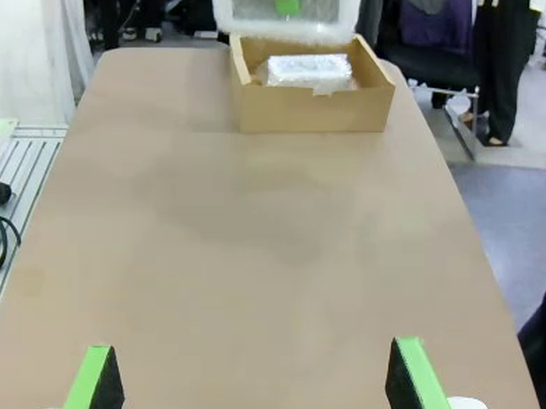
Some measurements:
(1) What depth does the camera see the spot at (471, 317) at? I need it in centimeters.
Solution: 55.7 centimeters.
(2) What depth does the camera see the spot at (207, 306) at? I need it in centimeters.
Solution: 54.0 centimeters.
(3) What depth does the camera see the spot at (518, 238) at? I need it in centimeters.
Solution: 199.5 centimeters.
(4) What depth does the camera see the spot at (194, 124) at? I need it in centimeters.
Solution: 78.5 centimeters.
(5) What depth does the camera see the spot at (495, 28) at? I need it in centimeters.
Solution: 220.0 centimeters.
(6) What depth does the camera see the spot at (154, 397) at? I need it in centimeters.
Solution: 45.5 centimeters.
